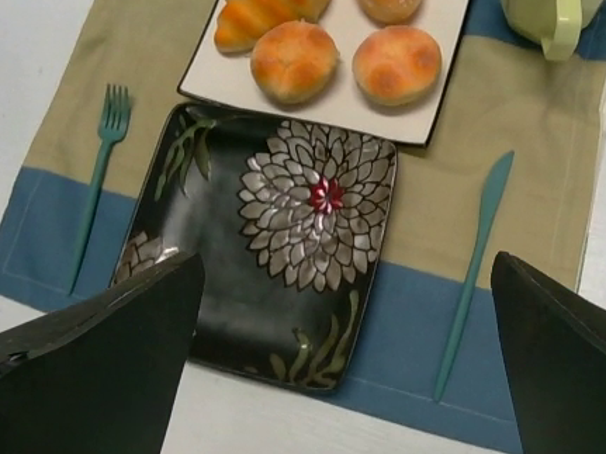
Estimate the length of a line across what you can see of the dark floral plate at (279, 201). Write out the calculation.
Actual span ≈ 19.1 cm
Edge pixels: (218, 366), (287, 120)
Span in pixels = √((287 - 218)² + (366 - 120)²) = 255 px
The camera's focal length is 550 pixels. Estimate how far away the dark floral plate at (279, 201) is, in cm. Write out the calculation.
Depth = focal length × actual span / span in pixels = 550 × 19.1 / 255 = 41.2 cm
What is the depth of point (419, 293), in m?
0.403
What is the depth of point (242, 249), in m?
0.424
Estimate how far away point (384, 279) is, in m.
0.407
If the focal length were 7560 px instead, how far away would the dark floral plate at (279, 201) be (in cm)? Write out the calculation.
Depth = focal length × actual span / span in pixels = 7560 × 19.1 / 255 = 566.3 cm
